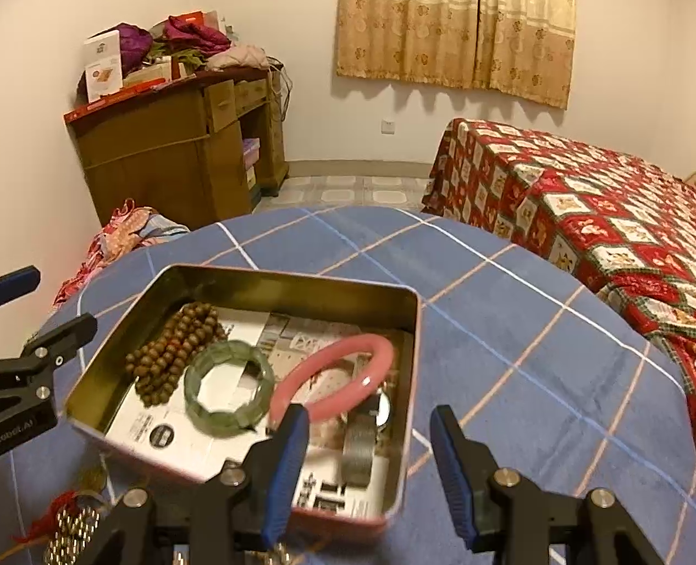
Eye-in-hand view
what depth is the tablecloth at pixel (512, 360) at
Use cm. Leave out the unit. 22.4
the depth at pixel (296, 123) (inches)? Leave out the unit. 81.0
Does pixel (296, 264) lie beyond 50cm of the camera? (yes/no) No
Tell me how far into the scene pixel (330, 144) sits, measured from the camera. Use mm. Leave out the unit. 2154
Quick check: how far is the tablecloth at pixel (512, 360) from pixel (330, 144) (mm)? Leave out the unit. 2185
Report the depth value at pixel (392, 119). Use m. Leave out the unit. 2.031
